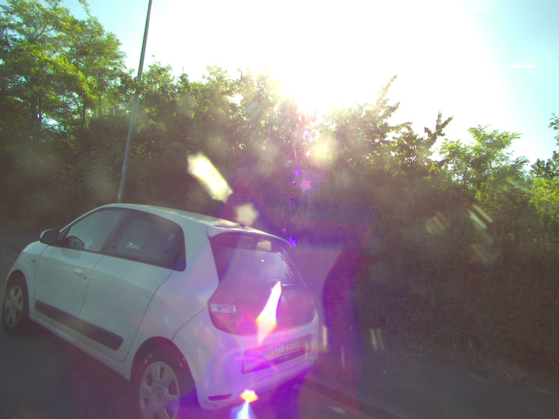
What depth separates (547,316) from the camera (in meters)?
4.19

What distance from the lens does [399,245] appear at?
529 cm

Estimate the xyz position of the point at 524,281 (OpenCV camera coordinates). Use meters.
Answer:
(3.16, 0.90, 4.36)

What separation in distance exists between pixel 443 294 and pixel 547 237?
1762mm

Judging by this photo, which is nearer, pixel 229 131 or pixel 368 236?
pixel 368 236

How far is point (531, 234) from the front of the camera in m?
5.49

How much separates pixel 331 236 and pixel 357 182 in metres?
1.70

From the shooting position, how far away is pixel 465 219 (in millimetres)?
6184

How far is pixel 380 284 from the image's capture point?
206 inches

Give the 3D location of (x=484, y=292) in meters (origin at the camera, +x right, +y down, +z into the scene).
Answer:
(2.78, 1.08, 4.60)

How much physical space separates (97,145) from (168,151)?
24.0 feet

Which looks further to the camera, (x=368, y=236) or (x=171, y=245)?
(x=368, y=236)

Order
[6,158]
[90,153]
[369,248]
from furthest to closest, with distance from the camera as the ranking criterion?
[6,158] > [90,153] > [369,248]

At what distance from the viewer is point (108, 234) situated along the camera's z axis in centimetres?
308

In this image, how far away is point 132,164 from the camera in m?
11.6

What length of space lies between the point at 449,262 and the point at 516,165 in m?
5.60

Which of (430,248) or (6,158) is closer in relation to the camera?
(430,248)

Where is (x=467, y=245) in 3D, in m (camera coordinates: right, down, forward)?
(2.74, 0.51, 4.94)

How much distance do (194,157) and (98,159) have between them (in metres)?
6.02

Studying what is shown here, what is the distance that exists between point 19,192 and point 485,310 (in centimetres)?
1515

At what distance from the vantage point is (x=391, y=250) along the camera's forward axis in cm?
532

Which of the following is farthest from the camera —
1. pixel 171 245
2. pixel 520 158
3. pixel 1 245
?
pixel 1 245

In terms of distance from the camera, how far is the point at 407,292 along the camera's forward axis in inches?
197
